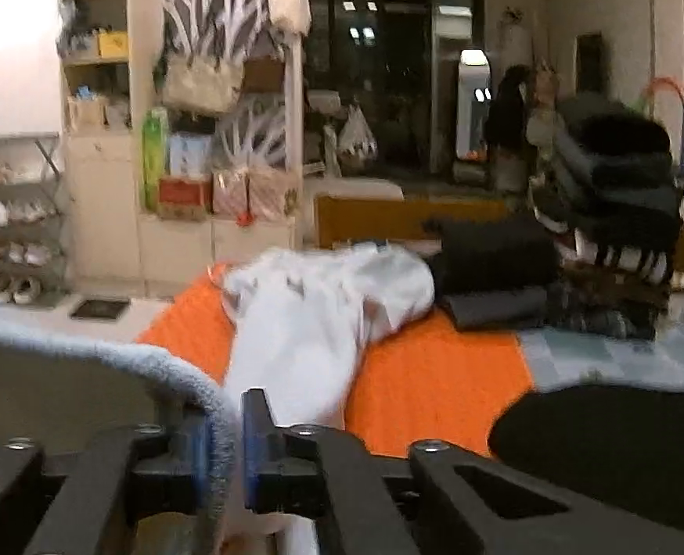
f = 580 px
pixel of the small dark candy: No small dark candy in this image.
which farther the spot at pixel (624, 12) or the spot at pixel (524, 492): The spot at pixel (624, 12).
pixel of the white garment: (320, 309)
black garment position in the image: (672, 442)
